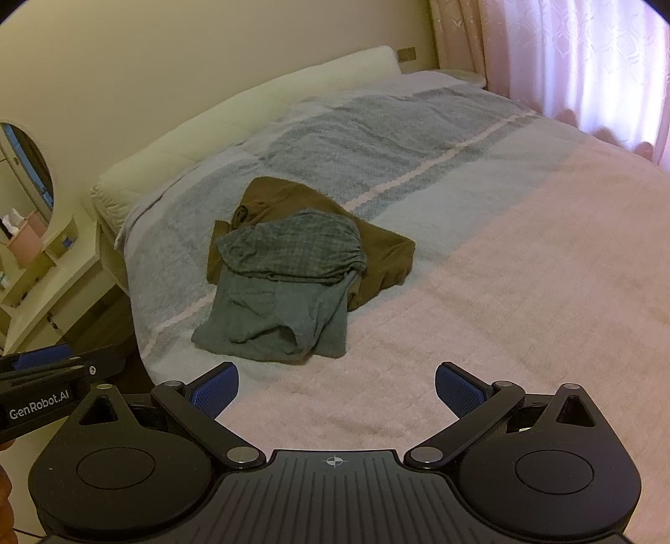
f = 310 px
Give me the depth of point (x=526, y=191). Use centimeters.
62.7
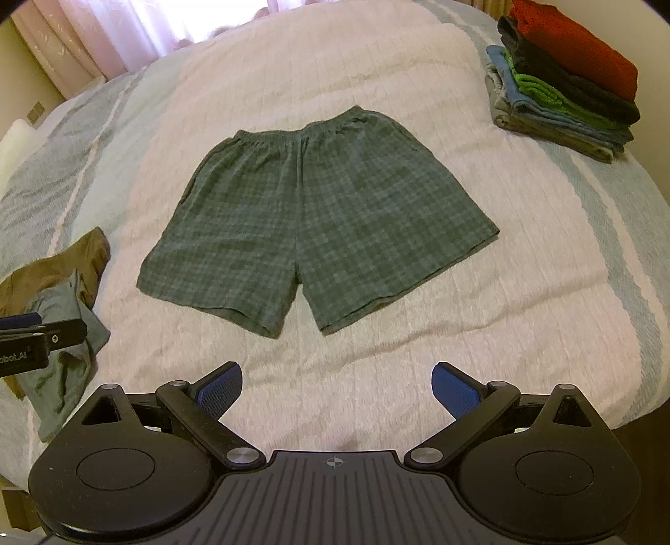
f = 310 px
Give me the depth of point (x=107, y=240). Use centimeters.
49.7
